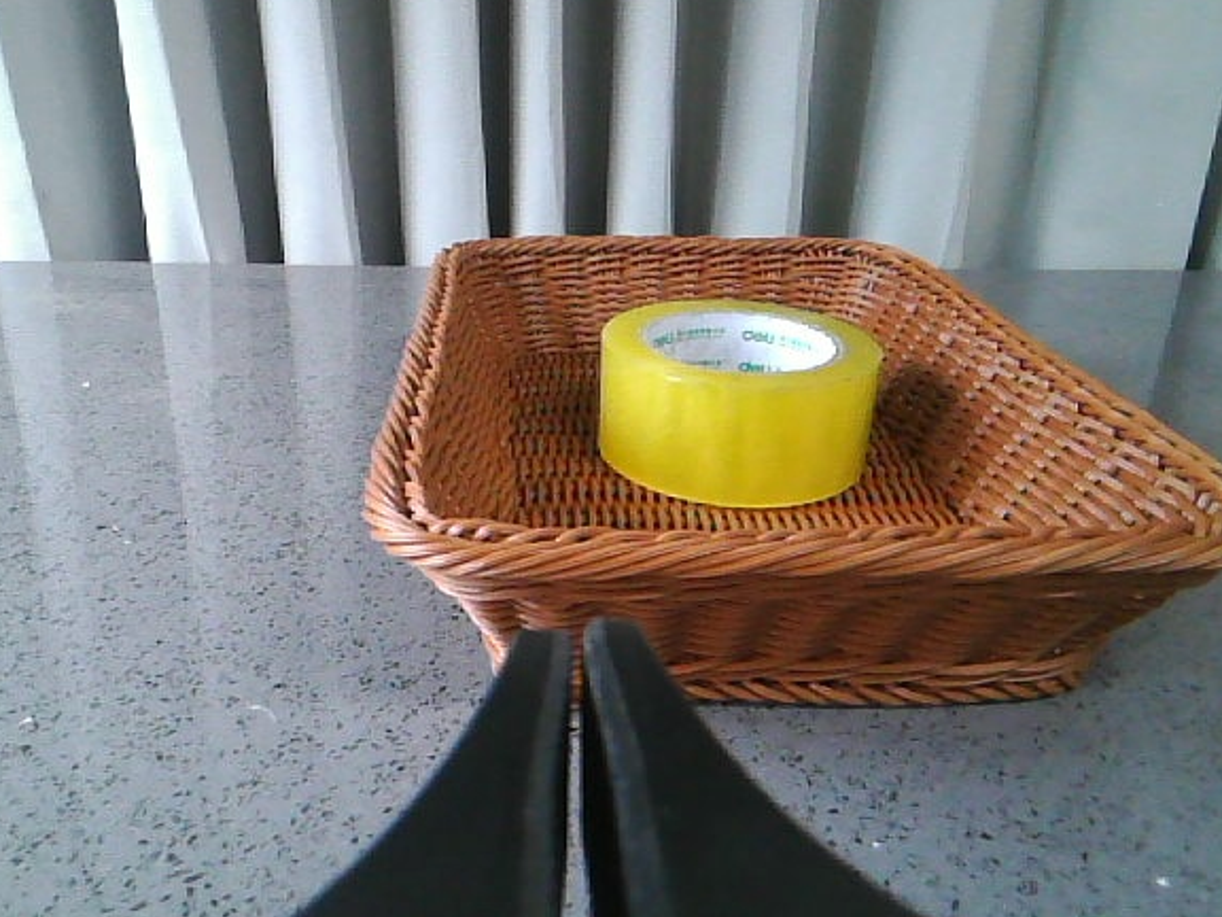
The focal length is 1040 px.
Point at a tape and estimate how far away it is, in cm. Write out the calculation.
Position in the image: (735, 402)
Edges: (602, 386), (871, 420)
Size in the image = sqrt((871 - 602)**2 + (420 - 386)**2) = 271 px
Physical size ~ 10.6 cm
Distance from the camera = focal length * physical size / size in the image = 1040 * 10.6 / 271 = 40.7 cm
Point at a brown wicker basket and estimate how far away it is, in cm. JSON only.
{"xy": [1027, 510], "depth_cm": 36.1}
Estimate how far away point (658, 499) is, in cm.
40.4
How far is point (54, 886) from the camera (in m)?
0.242
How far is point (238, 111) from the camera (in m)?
0.731
